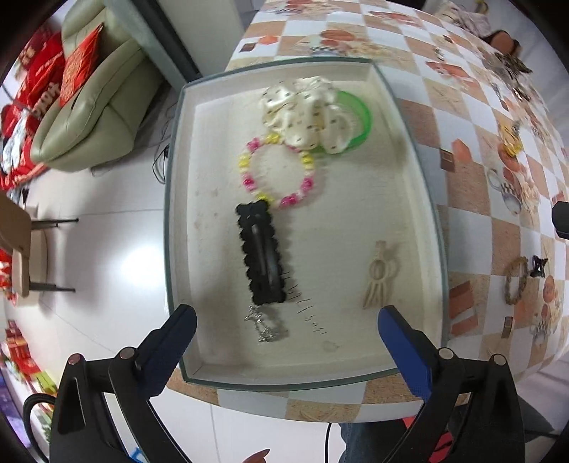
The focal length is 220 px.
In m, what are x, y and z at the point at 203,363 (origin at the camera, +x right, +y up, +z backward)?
(-0.077, -0.110, -0.169)

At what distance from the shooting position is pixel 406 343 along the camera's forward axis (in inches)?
2.99

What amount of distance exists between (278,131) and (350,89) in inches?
4.27

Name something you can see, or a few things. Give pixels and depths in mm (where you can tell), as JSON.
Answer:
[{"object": "white tray", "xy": [419, 213], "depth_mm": 161}, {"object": "braided rope bracelet", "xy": [515, 281]}, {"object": "spotted cream scrunchie", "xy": [306, 114], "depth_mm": 123}, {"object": "silver chain", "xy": [266, 334]}, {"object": "black scalloped hair clip", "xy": [261, 254], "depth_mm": 170}, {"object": "beige hair clip", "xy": [380, 276], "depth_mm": 167}]

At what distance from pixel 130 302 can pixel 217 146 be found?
978mm

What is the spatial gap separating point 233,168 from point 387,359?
21.4 centimetres

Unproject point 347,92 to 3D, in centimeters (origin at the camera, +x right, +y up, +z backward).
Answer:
(6.7, 16.6, -19.3)

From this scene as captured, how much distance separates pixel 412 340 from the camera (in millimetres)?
74

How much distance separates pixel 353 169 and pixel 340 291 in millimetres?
105

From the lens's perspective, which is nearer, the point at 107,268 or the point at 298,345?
the point at 298,345

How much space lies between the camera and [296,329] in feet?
0.550

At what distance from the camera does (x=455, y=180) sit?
172mm

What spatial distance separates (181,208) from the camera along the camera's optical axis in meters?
0.181

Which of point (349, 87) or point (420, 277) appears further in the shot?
point (349, 87)

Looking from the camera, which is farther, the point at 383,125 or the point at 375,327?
the point at 383,125

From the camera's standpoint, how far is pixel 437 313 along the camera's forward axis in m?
0.139

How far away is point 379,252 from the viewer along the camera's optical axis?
169mm

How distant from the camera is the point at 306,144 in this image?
14.8cm
